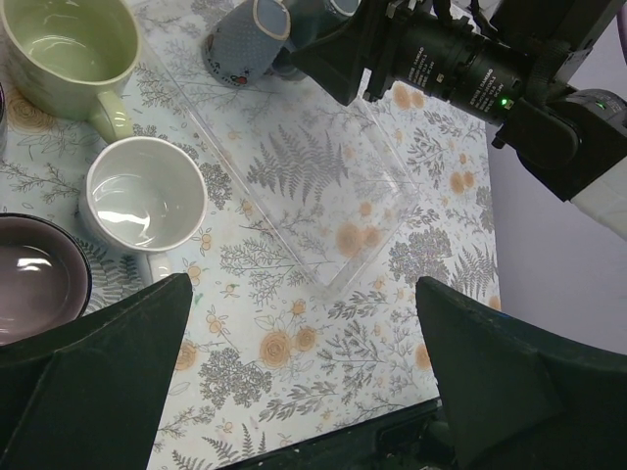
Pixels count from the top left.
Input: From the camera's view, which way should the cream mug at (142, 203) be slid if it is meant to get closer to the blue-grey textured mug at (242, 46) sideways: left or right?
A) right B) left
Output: A
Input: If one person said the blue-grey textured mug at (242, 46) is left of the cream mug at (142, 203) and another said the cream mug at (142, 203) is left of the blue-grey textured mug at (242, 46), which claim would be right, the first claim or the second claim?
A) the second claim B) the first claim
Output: A
